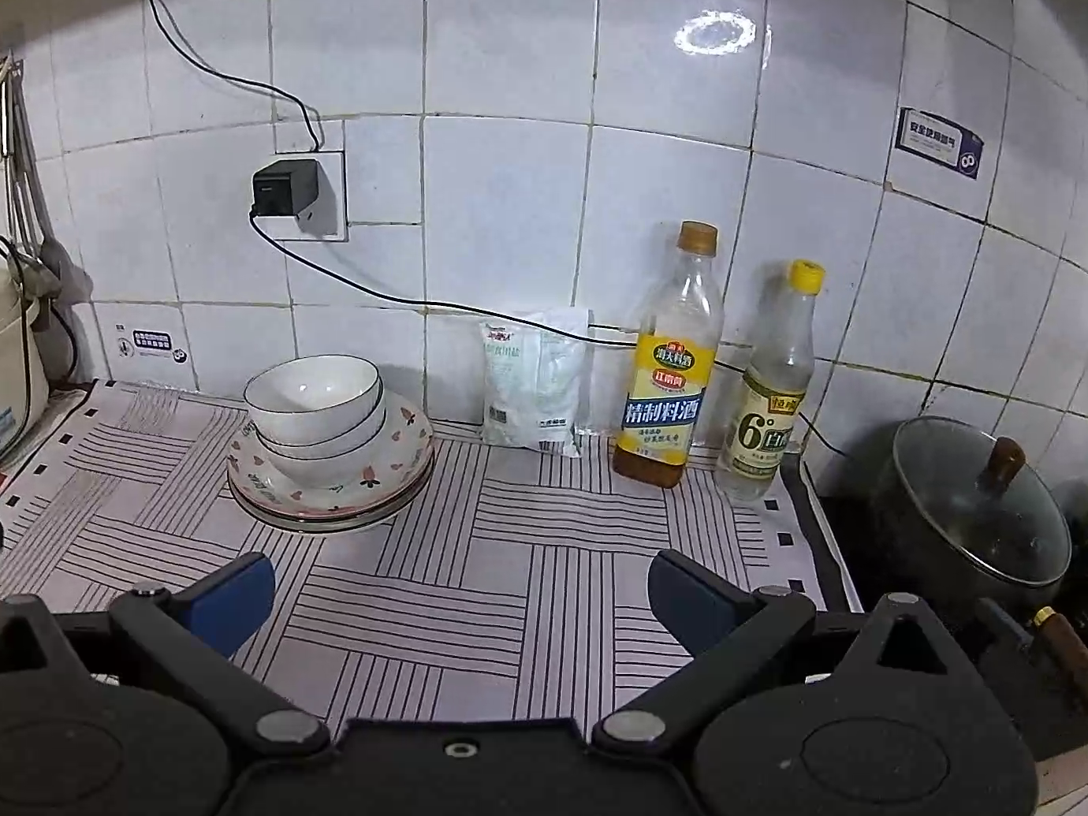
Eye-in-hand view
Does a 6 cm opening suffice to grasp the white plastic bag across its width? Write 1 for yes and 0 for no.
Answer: 0
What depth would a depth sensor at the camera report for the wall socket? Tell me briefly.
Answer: Around 55.1 cm.
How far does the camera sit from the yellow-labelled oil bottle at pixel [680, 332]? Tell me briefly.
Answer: 48.6 cm or so.
